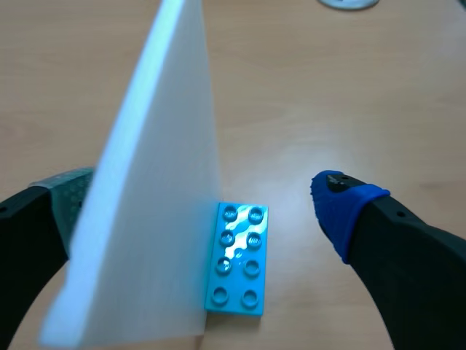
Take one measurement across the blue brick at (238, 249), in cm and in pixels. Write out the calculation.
True span ≈ 6.6 cm
Edges: (233, 313), (242, 204)
Apparent span = √((242 - 233)² + (313 - 204)²) = 109 px
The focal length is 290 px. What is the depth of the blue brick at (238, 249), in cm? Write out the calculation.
Depth = focal length × true span / apparent span = 290 × 6.6 / 109 = 17.6 cm
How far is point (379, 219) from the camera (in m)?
0.083
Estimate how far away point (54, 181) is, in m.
0.098
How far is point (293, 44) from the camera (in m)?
0.328
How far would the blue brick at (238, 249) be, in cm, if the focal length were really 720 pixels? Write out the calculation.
Depth = focal length × true span / apparent span = 720 × 6.6 / 109 = 43.6 cm
